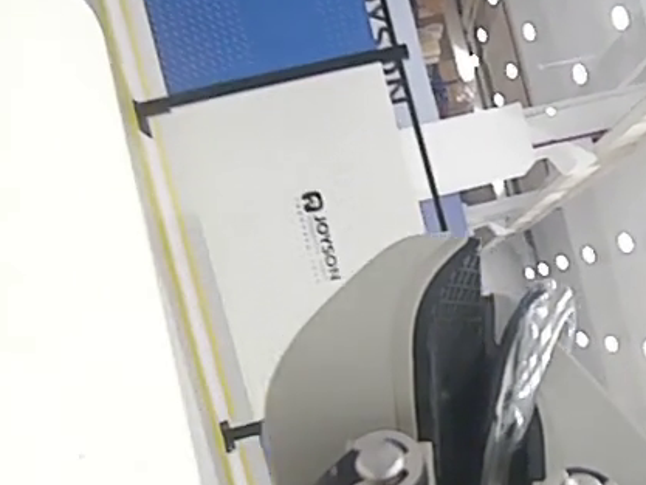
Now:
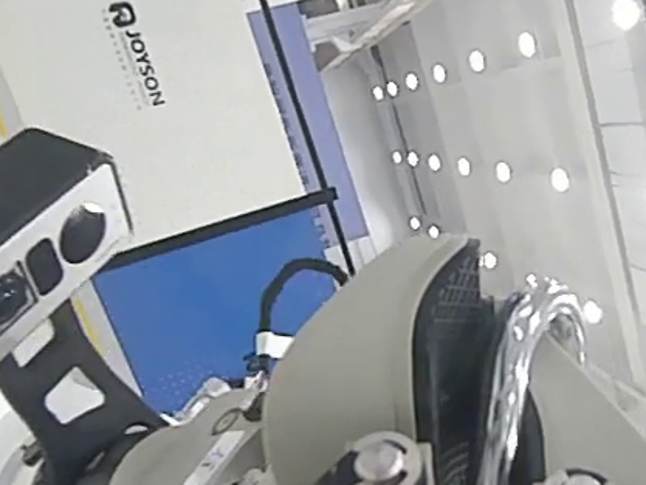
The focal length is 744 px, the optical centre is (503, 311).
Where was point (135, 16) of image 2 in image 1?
[322, 203]
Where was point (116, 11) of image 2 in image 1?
[307, 199]
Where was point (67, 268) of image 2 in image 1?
moved
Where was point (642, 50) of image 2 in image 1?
out of view
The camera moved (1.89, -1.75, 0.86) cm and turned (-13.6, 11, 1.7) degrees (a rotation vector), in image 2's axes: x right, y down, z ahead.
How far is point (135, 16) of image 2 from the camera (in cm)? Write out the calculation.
Same point in image 1: (322, 203)
Lens distortion: too large to triangulate
Depth by eye ≈ 188.4 cm
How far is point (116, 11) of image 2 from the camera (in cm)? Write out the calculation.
Same point in image 1: (307, 199)
Lens distortion: too large to triangulate
Depth by eye ≈ 186.7 cm
